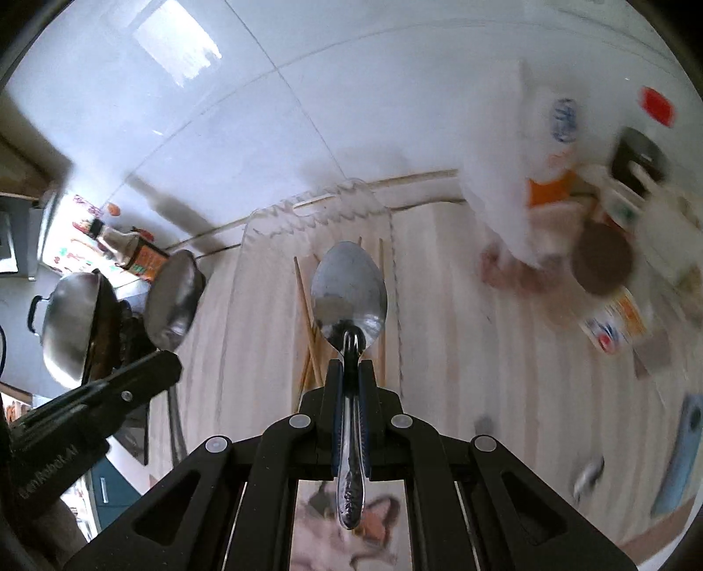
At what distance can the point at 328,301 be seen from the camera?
4.98 inches

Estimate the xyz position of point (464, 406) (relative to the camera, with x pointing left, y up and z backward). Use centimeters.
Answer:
(-11.1, -10.8, -23.6)

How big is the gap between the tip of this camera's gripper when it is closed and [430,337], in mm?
166

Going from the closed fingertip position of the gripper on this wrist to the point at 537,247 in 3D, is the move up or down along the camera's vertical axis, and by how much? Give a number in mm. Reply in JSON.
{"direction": "up", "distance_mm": 79}

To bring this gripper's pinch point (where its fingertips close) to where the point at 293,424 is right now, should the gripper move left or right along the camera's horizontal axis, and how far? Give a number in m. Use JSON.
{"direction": "left", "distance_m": 0.020}

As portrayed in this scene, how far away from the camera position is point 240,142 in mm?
241

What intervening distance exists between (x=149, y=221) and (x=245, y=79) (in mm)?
337

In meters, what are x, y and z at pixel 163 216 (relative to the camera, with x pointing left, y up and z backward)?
(0.314, 0.136, -0.358)

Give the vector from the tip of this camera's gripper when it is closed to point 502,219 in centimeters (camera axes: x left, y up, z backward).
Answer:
(-12.7, 10.3, -7.0)

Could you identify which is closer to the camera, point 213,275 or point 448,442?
point 448,442

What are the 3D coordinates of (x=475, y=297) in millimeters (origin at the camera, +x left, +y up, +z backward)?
(-133, 1, -270)

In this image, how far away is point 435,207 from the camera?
31.8cm

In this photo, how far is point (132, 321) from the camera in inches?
16.96

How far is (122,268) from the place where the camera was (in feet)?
0.979

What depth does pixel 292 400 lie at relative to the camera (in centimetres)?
30.2

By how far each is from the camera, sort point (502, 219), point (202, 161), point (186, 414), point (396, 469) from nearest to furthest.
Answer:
1. point (396, 469)
2. point (502, 219)
3. point (202, 161)
4. point (186, 414)

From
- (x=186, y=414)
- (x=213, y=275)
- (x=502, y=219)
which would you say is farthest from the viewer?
(x=213, y=275)

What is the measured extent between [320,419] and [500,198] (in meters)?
0.207

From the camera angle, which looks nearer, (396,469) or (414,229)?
(396,469)

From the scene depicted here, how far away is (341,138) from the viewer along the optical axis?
0.243 m

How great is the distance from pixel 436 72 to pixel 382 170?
0.137m

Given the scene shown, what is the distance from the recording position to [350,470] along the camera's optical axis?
10.1 centimetres

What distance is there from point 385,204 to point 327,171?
0.085 metres

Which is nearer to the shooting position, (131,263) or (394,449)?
(394,449)

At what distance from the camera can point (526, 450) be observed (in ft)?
0.638

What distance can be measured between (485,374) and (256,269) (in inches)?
13.51

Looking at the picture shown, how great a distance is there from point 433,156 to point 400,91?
3.49 inches
